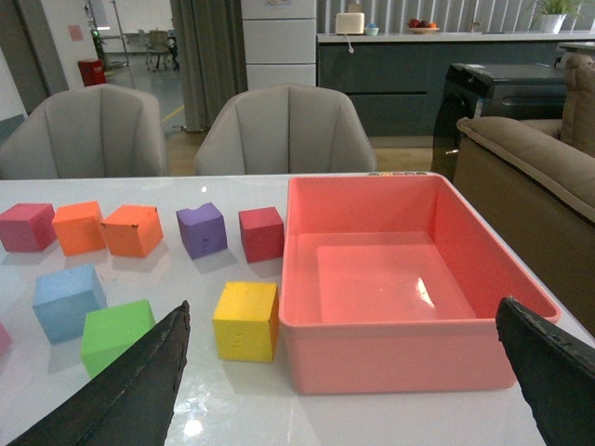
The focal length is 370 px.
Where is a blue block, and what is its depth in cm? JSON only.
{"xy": [69, 293], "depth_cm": 41.8}
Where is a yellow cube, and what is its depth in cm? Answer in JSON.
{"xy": [246, 313], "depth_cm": 38.2}
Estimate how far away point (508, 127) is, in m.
1.35
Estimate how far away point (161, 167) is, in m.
0.99
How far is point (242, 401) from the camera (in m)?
0.37
